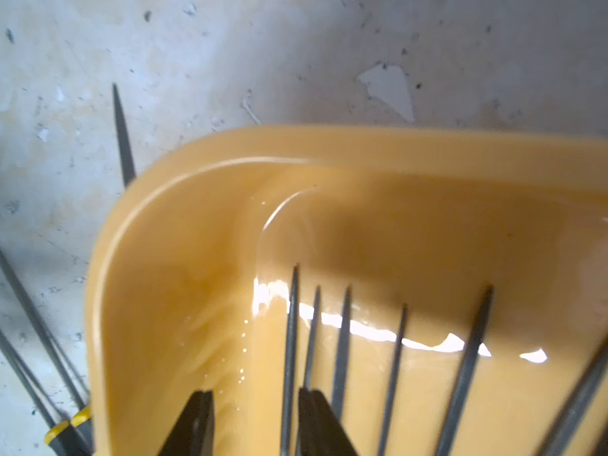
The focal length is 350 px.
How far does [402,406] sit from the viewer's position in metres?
0.134

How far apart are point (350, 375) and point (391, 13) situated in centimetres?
11.5

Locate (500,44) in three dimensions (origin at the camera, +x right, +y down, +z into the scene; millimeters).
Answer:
(52, -47, 103)

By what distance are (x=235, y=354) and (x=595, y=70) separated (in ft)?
0.451

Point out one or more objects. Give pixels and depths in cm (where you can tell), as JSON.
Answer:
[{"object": "thin file", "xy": [290, 340], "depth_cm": 13.7}, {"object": "storage box", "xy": [378, 141]}, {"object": "stored files", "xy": [459, 394], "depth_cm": 12.7}]

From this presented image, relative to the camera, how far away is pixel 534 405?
123mm

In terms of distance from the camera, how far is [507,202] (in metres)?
0.110

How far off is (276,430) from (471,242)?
0.345 ft

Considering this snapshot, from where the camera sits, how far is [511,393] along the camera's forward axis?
0.124 m

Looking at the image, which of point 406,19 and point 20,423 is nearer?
point 406,19

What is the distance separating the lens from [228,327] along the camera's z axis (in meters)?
0.132

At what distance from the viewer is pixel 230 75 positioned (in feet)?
0.401

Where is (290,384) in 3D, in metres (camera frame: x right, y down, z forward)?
(-0.007, 0.059, 0.143)

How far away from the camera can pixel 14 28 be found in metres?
0.141

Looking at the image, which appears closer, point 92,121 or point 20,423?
point 92,121

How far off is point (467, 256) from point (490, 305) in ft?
0.052

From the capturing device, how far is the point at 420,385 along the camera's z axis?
131 mm
